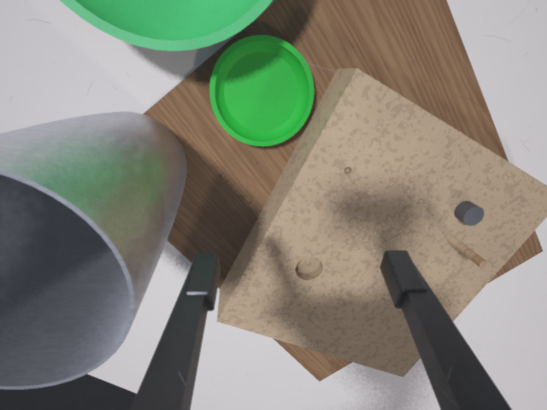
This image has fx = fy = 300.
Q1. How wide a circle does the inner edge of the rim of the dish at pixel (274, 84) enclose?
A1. 54 millimetres

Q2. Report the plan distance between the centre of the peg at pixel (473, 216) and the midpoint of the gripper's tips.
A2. 117 millimetres

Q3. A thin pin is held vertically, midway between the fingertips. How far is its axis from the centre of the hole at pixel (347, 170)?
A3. 41 millimetres

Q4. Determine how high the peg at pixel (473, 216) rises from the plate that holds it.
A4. 9 millimetres

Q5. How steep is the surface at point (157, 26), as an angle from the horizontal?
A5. 53 degrees

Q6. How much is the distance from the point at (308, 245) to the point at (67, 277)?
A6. 125 millimetres

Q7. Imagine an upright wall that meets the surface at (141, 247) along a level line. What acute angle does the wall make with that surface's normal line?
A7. 90 degrees

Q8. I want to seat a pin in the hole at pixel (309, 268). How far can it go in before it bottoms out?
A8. 8 millimetres

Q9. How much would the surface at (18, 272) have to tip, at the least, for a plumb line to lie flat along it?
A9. 1 degree

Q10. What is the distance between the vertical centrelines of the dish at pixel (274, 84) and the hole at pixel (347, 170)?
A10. 60 millimetres

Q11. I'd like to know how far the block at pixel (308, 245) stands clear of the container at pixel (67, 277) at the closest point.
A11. 52 millimetres

